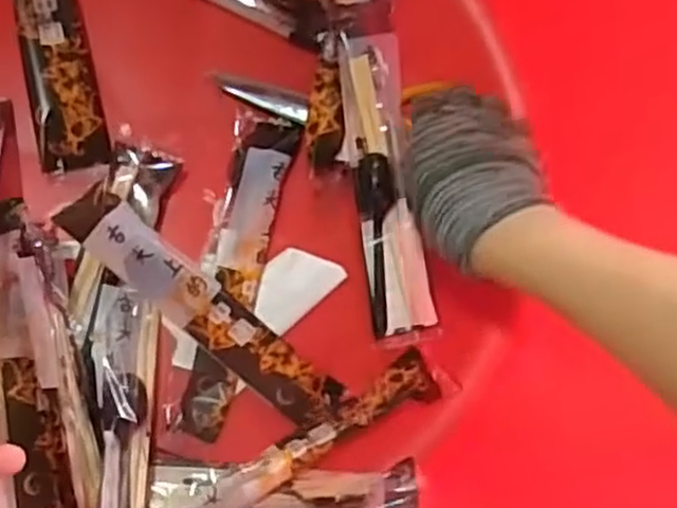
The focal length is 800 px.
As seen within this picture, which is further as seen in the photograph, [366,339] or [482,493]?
[366,339]

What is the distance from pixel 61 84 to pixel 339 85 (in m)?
0.188

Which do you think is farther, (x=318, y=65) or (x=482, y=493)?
(x=318, y=65)

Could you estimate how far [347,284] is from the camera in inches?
22.25

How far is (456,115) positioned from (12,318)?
31.1 centimetres

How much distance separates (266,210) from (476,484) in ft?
0.747

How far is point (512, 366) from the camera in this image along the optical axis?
0.561 metres

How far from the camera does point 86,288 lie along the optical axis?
0.529 m

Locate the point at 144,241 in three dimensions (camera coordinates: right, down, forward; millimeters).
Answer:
(-124, -8, 501)

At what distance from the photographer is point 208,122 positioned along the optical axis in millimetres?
564

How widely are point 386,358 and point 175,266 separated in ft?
0.534

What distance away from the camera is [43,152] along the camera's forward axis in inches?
20.80

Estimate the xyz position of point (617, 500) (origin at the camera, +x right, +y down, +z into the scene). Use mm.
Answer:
(149, 133, 443)

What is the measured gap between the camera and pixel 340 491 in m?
0.542

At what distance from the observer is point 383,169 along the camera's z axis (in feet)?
1.852

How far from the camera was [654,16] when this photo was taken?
51.2 cm

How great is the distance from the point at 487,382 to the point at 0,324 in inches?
13.15

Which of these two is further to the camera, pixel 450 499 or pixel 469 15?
pixel 469 15

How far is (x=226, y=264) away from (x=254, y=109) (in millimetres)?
112

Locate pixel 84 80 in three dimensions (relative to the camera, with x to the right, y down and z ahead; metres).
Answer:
(-0.175, -0.119, 0.542)

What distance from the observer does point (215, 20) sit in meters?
0.571
